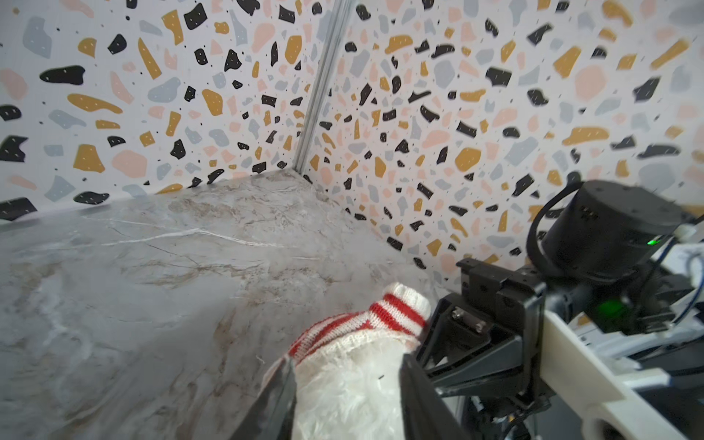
### How long would a straight line from the point at 597,288 to the teddy bear at 343,407 be?
Approximately 26.0 cm.

### Is it the case that the teddy bear at 343,407 lies farther from the camera than the red-and-white striped sweater at 334,334? Write 1 for yes and 0 for no.
0

### Which has the lower depth value, the point at 433,361 or the marble tabletop at 133,285?
The point at 433,361.

### From the camera's point of view, is the point at 159,75 more than 30 cm away? Write 1 for yes and 0 for no.
1

### Which one is more in the foreground, the point at 597,288 or the point at 114,116?
The point at 597,288.

### Can you tell how far the point at 506,341 is from the camera?
Approximately 16.8 cm.

### Depth of the point at 110,114 from the viewer?
Approximately 43.0 cm.

### Estimate how far the marble tabletop at 133,285 lies from the red-and-white striped sweater at 334,334 in the physical scene.
Approximately 39.4 cm.

